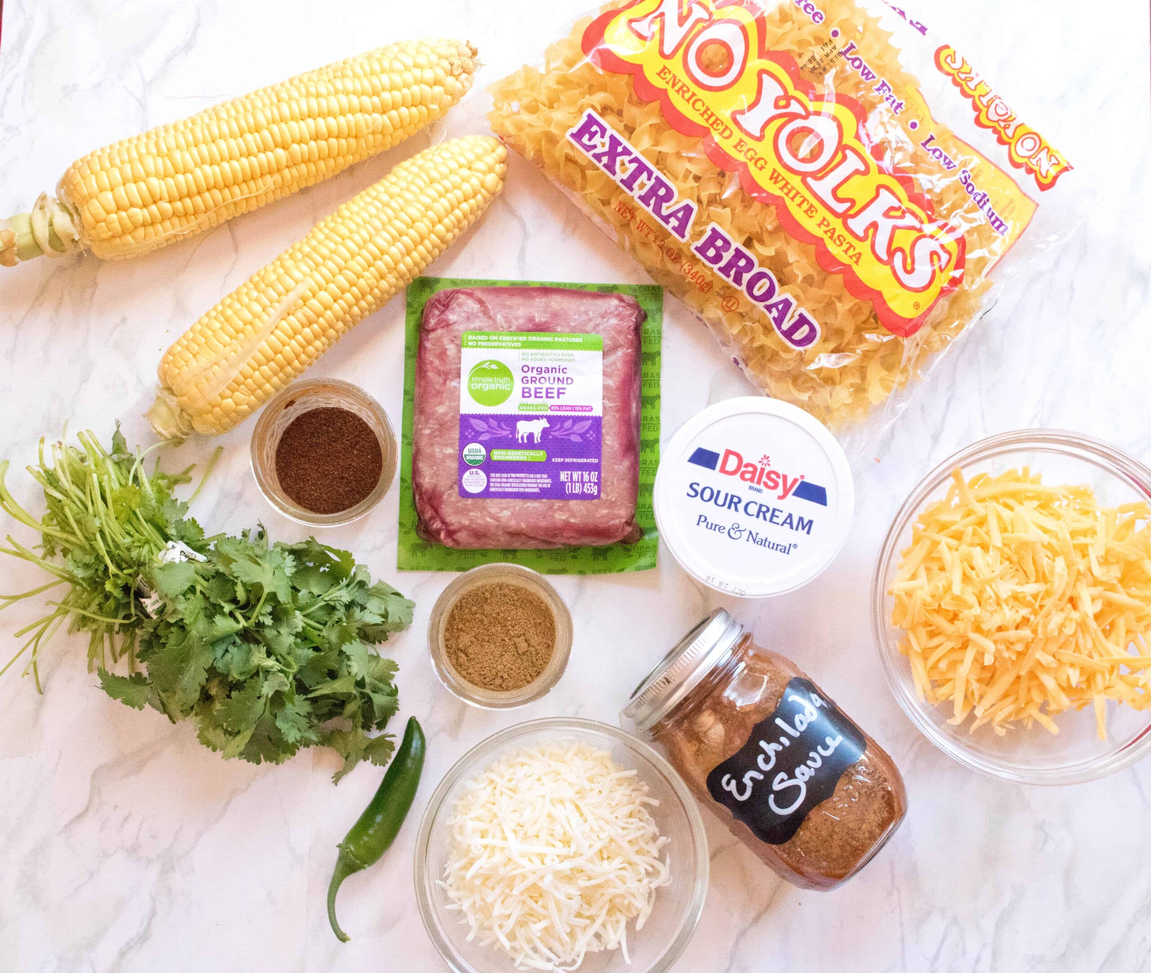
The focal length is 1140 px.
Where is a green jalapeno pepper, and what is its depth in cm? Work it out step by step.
Pixel: (379, 818)
Opposite edges: (328, 919), (422, 730)
Apparent span = √((422 − 328)² + (919 − 730)²) = 211 px
Real span ≈ 10.7 cm
Distance from the camera = focal length × real span / apparent span = 1140 × 10.7 / 211 = 57.8 cm
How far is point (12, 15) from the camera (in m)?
0.60
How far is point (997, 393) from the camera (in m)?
0.61
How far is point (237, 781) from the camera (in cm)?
59.4
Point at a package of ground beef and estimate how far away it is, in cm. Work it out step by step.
Pixel: (529, 424)
Opposite edges: (520, 560), (532, 286)
Apparent span = √((532 − 520)² + (560 − 286)²) = 274 px
Real span ≈ 14.2 cm
Distance from the camera = focal length × real span / apparent span = 1140 × 14.2 / 274 = 59.1 cm
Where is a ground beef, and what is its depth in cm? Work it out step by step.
Pixel: (444, 421)
Opposite edges: (514, 547), (539, 287)
Apparent span = √((539 − 514)² + (547 − 287)²) = 261 px
Real span ≈ 13.6 cm
Distance from the camera = focal length × real span / apparent span = 1140 × 13.6 / 261 = 59.4 cm
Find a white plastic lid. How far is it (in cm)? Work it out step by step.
Pixel: (754, 497)
Opposite edges: (666, 446), (839, 549)
Apparent span = √((839 − 666)² + (549 − 446)²) = 201 px
Real span ≈ 9.8 cm
Distance from the camera = focal length × real span / apparent span = 1140 × 9.8 / 201 = 55.6 cm
